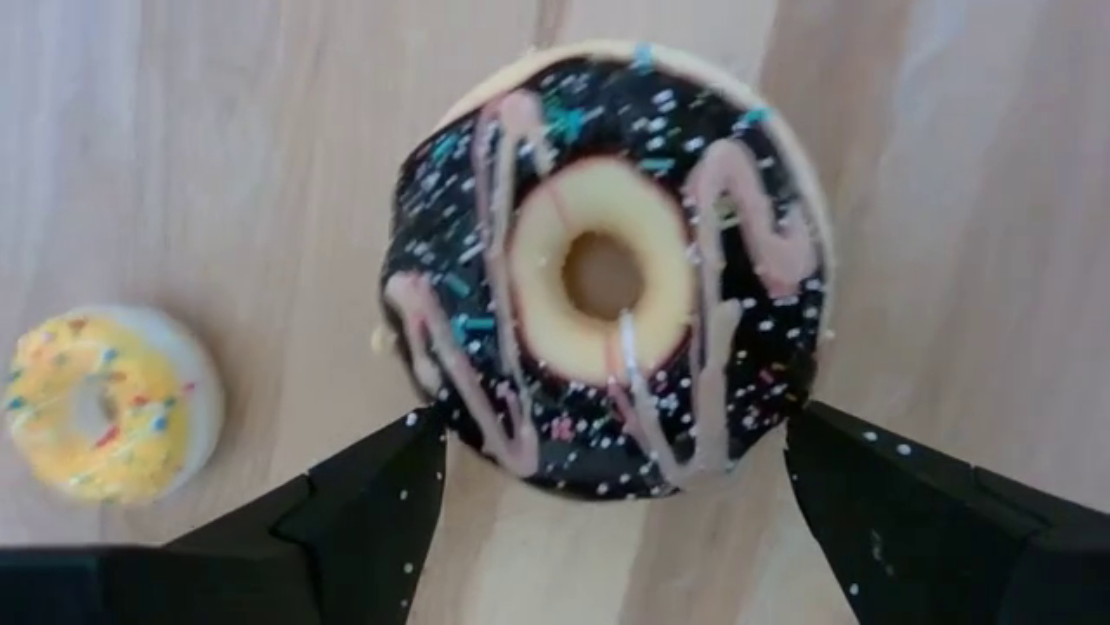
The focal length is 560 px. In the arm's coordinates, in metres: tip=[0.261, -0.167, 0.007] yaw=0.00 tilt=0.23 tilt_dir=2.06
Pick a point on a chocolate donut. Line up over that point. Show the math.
Chocolate donut: at (604, 269)
Spot straight below the gripper: (611, 416)
Error right in the image ≈ -0.002 m
Error up in the image ≈ 0.029 m
Image right, in the arm's axes = (cos(yaw), sin(yaw)) = (cos(0.00), sin(0.00)) = (1.000, 0.000)
Image up, in the arm's axes = (-sin(yaw), cos(yaw)) = (0.000, 1.000)
Move = error right * image right + error up * image up = -0.002 * (1.000, 0.000) + 0.029 * (0.000, 1.000) = (-0.002, 0.029) m
Target = tip + move = (0.261, -0.167) + (-0.002, 0.029) = (0.259, -0.138) m
Distance to move = sqrt((-0.002)^2 + 0.029^2) = 0.029 m
Lined up to begin with (within 0.02 m)? 0.029 >= 0.02, so no
